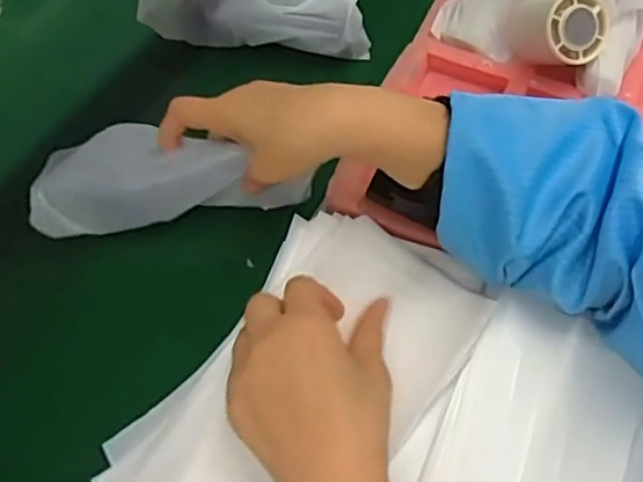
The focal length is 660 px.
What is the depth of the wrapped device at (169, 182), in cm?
46.8
